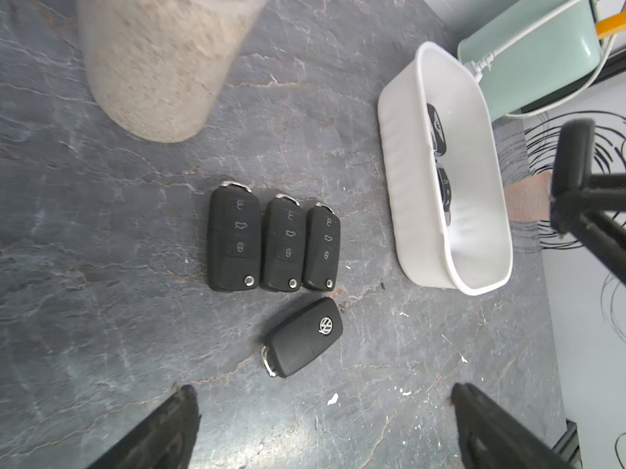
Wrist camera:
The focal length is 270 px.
**If the white storage box located at x=460, y=256 were shoved to the right across the picture, would it head toward the middle or the edge?
1. the middle
2. the edge**
2. the edge

**Nudging the black car key located at x=235, y=208 sideways with fingers on its left side in the camera's view: toward the gripper or away from the gripper?
1. away from the gripper
2. toward the gripper**
2. toward the gripper

